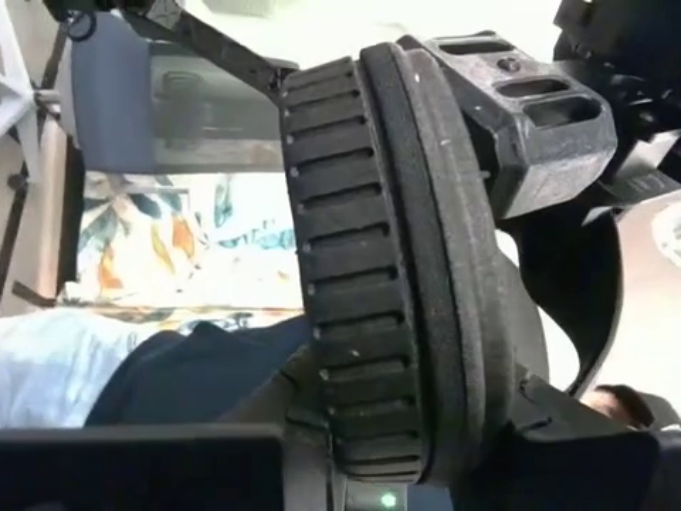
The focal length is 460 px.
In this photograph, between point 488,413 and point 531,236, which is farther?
point 531,236

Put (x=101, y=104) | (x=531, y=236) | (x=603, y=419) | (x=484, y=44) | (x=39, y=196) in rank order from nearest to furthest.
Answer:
(x=603, y=419) → (x=484, y=44) → (x=531, y=236) → (x=101, y=104) → (x=39, y=196)

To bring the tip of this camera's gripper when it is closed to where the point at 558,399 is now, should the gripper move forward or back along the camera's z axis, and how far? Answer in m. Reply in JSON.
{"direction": "back", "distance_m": 0.044}

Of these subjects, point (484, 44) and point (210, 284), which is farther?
point (210, 284)

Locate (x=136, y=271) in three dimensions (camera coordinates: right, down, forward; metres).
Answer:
(-0.946, 0.076, 2.166)

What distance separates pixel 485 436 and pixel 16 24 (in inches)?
99.80

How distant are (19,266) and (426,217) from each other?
225.3 cm

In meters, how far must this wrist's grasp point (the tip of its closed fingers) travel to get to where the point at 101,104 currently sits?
1.71

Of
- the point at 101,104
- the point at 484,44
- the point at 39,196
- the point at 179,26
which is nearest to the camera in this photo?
the point at 484,44

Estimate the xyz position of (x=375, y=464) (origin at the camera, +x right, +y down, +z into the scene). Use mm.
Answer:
(5, 31, 67)

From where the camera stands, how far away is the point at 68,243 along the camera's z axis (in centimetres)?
214.7

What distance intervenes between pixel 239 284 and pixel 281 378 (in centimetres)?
215.2

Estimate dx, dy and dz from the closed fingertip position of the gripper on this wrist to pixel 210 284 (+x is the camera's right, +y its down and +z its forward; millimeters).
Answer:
(-618, 116, 2058)

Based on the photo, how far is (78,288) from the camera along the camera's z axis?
2.15 metres

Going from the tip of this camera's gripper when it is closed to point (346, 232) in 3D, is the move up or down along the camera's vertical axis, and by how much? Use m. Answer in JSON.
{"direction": "up", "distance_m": 0.023}

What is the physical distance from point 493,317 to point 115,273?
235.5cm

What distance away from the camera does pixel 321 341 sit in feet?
0.21

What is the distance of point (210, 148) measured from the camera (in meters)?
2.01

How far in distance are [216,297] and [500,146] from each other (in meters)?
2.17

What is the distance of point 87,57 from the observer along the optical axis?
59.04 inches

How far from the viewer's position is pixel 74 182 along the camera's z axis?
221.1cm

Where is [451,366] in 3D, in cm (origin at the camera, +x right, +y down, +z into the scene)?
(1.5, 1.5, 6.1)

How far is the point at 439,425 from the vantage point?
0.06 meters

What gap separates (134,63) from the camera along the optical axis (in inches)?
66.50

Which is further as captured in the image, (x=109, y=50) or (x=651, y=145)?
(x=109, y=50)

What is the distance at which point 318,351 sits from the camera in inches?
2.51

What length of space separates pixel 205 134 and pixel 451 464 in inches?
82.11
